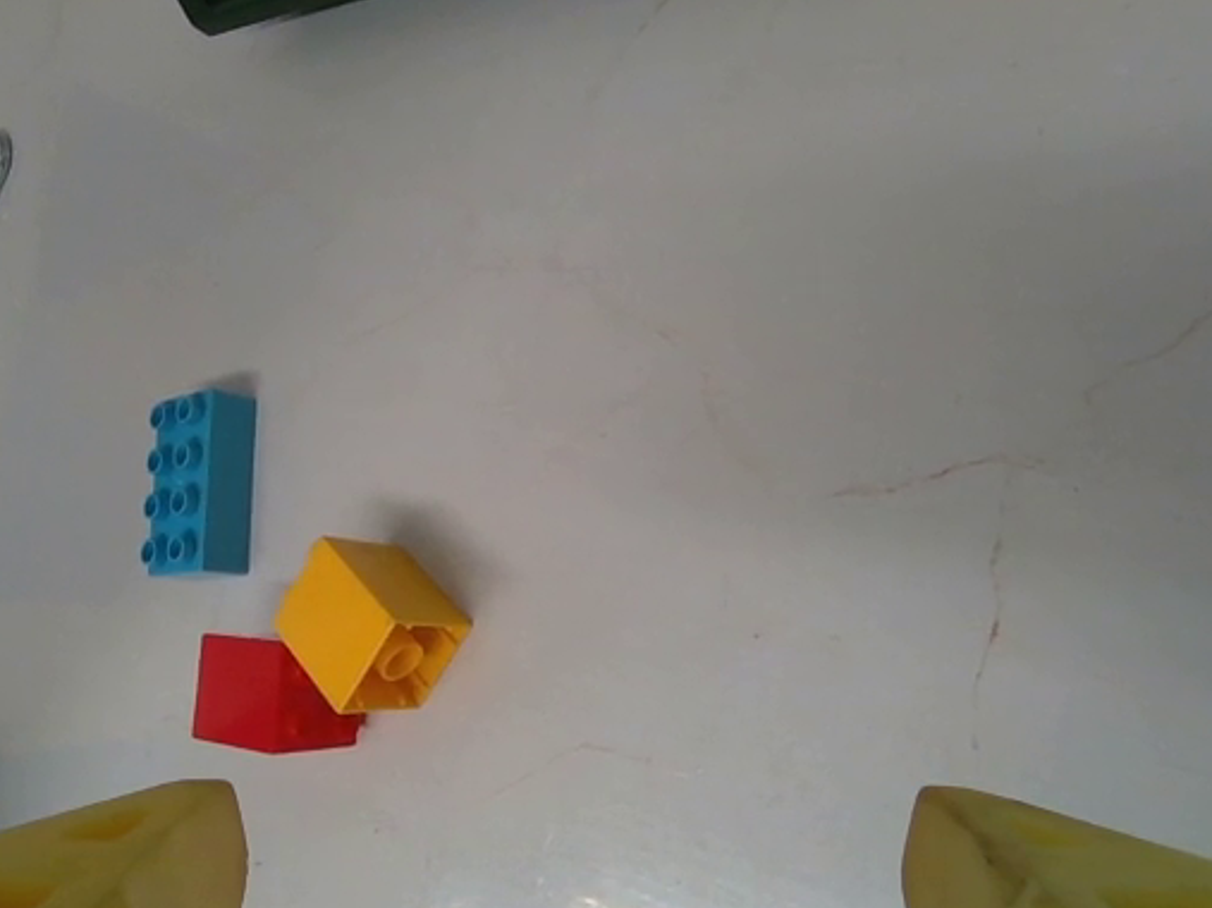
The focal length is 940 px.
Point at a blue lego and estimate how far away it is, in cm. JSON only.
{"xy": [197, 507], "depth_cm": 31.6}
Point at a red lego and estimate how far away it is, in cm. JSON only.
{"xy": [261, 703], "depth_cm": 26.4}
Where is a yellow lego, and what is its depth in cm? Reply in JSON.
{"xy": [366, 624], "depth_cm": 24.5}
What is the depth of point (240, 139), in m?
0.367
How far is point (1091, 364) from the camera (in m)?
0.185
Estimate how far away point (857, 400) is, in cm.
21.2
